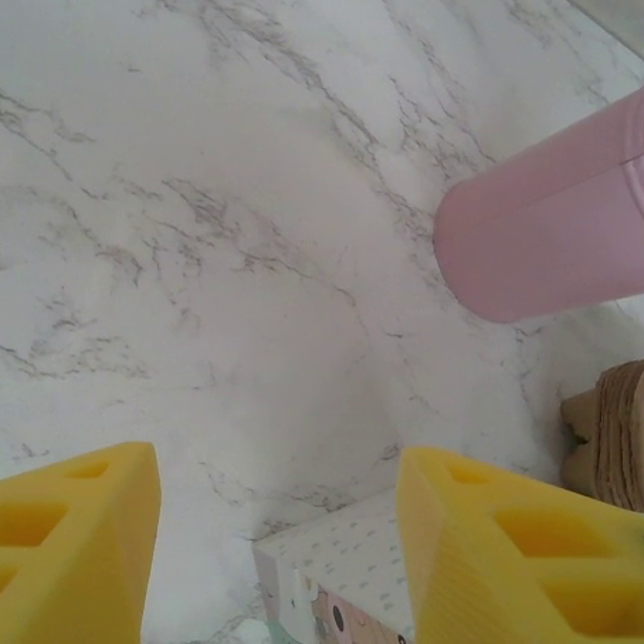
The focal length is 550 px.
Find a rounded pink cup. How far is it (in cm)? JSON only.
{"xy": [586, 219], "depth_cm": 27.3}
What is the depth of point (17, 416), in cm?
25.3
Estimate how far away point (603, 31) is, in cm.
49.8
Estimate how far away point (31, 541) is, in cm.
7.3
